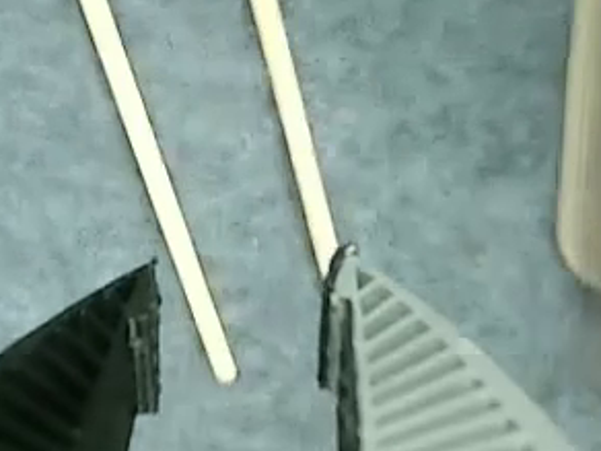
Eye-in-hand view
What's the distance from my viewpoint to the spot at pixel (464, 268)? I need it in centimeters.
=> 23.2 centimeters
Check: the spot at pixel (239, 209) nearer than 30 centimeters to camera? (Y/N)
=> Y
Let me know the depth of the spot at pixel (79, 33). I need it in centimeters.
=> 19.9 centimeters
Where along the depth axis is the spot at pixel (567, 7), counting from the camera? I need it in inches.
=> 8.1 inches
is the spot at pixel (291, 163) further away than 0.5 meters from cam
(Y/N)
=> N
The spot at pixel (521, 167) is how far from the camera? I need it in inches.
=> 8.7 inches
